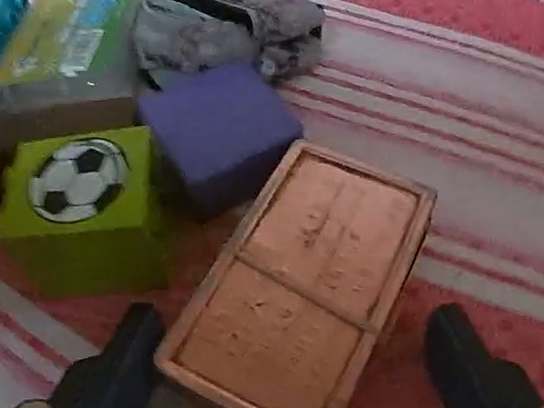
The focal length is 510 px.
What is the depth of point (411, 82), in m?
0.186
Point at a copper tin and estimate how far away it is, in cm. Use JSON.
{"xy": [275, 340], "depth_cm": 10.8}
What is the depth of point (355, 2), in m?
0.221
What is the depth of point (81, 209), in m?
0.113
